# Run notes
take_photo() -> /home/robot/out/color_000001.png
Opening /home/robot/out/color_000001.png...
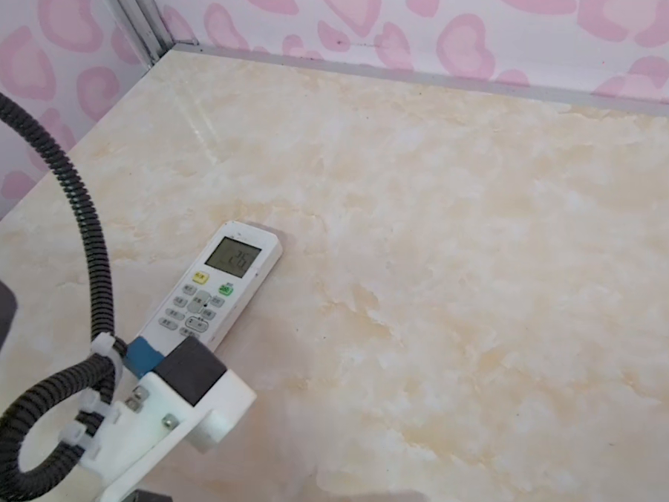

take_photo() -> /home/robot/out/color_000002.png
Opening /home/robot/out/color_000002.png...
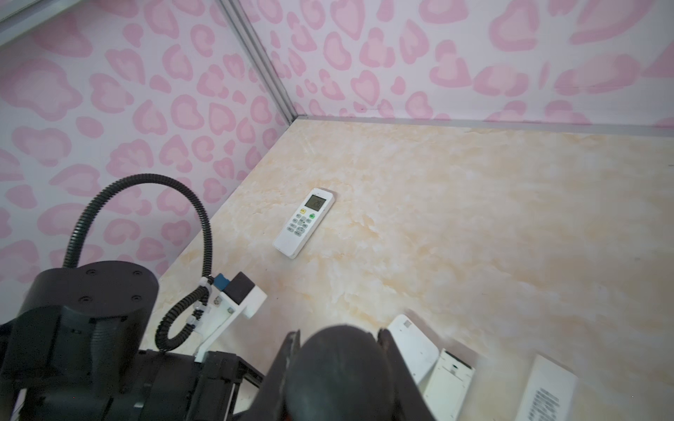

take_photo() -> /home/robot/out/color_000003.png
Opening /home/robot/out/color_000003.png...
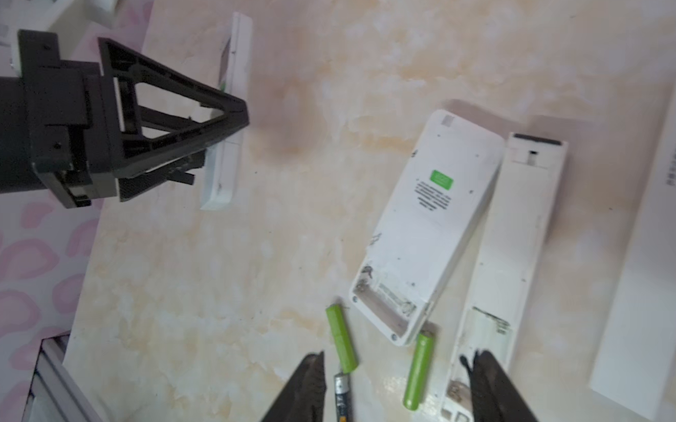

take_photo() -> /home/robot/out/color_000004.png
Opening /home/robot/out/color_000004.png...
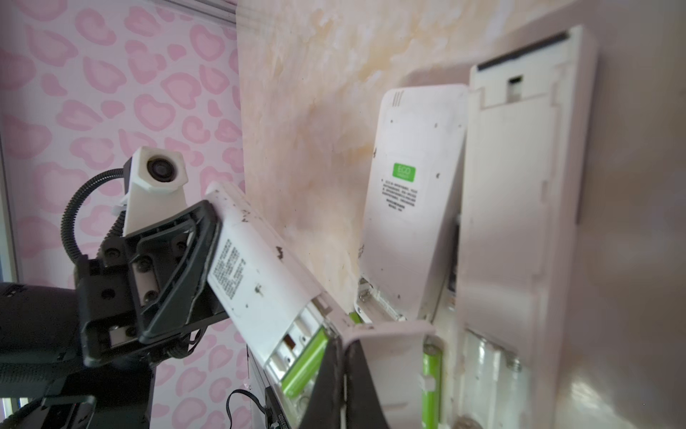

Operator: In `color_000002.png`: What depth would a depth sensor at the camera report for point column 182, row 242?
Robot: Around 60.9 centimetres
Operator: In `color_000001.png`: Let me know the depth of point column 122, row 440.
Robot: Around 23.2 centimetres
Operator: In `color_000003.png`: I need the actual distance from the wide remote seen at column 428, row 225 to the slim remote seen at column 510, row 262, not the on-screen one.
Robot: Around 5.2 centimetres
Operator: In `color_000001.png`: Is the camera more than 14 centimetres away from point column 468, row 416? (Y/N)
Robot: Y
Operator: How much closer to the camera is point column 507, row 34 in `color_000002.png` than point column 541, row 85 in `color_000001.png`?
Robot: 13.3 centimetres
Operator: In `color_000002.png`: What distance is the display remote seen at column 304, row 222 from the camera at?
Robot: Around 41.7 centimetres
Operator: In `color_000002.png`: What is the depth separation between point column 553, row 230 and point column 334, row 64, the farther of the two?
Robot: Around 25.0 centimetres
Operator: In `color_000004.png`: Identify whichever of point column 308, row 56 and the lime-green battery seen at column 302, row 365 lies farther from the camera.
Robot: Point column 308, row 56
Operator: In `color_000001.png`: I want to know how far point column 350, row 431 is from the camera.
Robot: Around 29.5 centimetres
